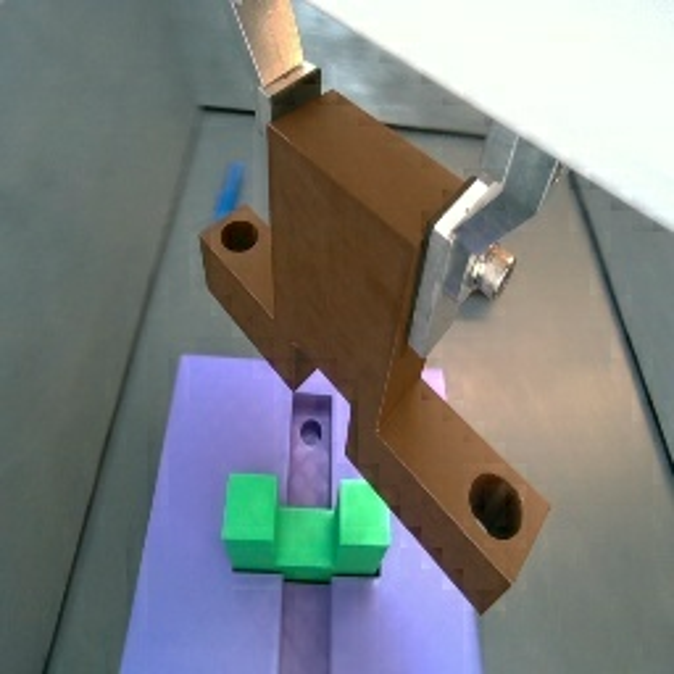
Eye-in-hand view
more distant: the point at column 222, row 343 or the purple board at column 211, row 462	the point at column 222, row 343
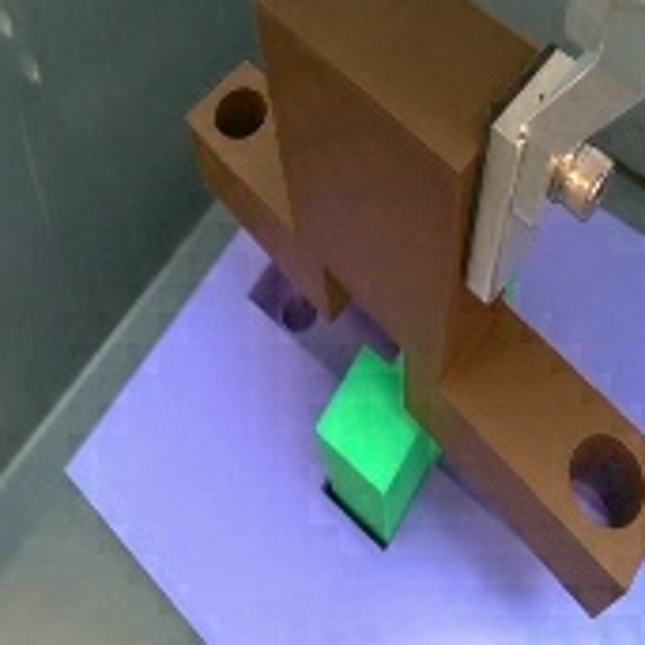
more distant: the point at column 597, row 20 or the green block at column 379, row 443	the green block at column 379, row 443
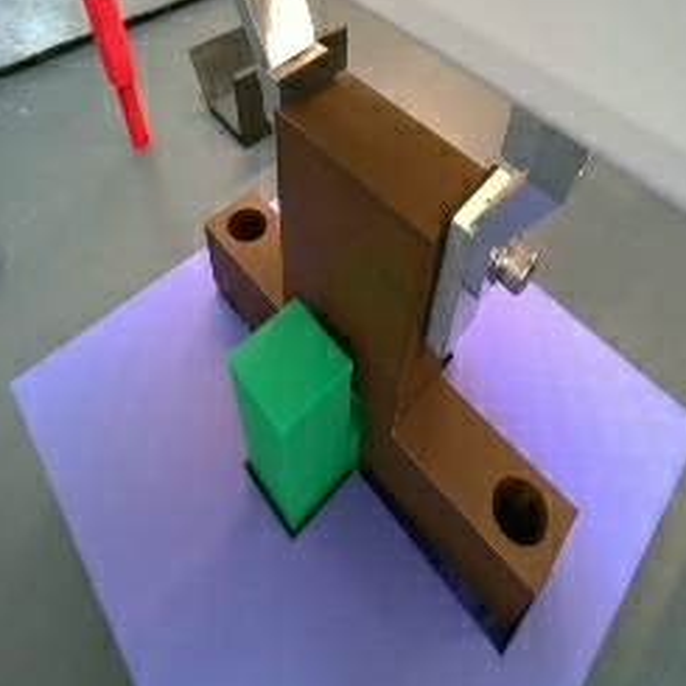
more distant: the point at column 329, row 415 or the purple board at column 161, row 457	the purple board at column 161, row 457
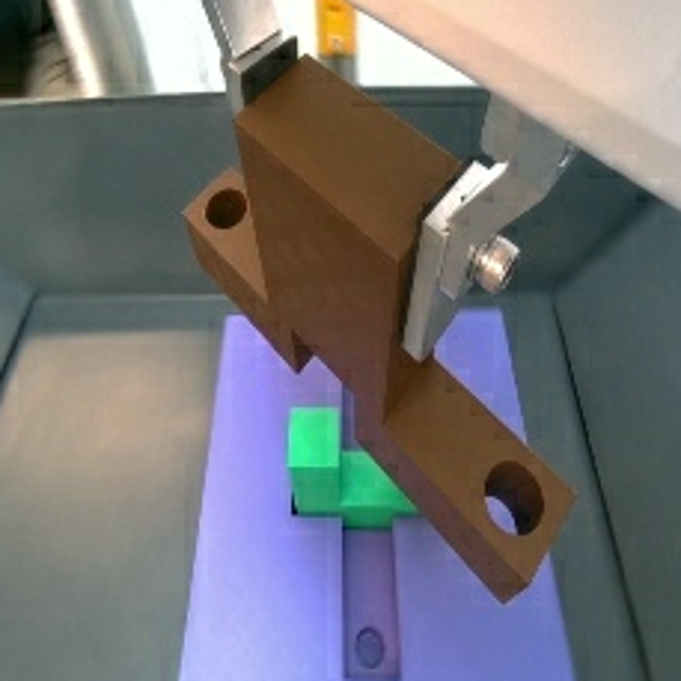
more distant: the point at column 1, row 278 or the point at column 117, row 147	the point at column 1, row 278
